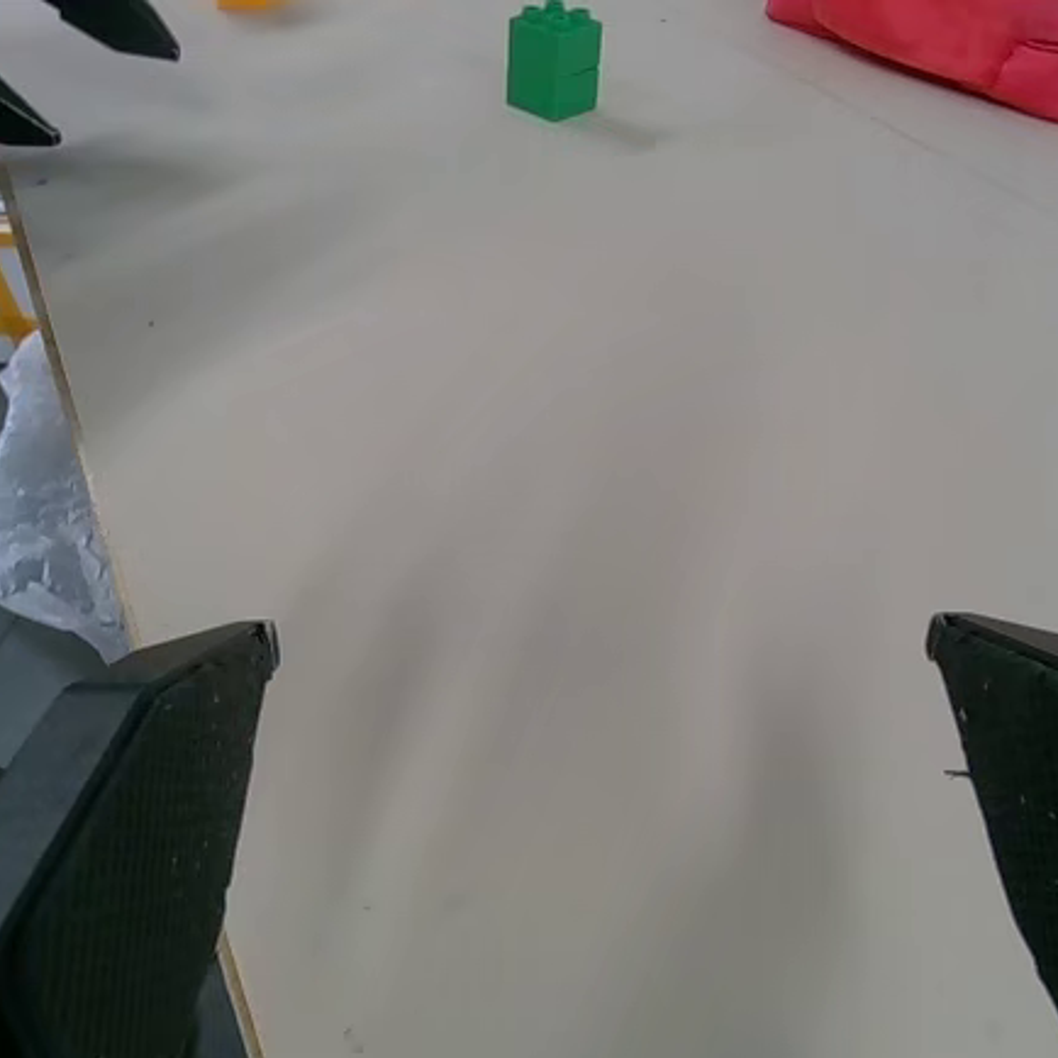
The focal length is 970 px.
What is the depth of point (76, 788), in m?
0.065
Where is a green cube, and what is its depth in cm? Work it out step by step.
Pixel: (552, 62)
Endpoints: (508, 60), (598, 60)
Apparent size = 598 - 508 = 90 px
Physical size ≈ 4.1 cm
Distance = focal length × physical size / apparent size = 970 × 4.1 / 90 = 44.2 cm
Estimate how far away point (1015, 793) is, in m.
0.087
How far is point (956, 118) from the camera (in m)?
0.481
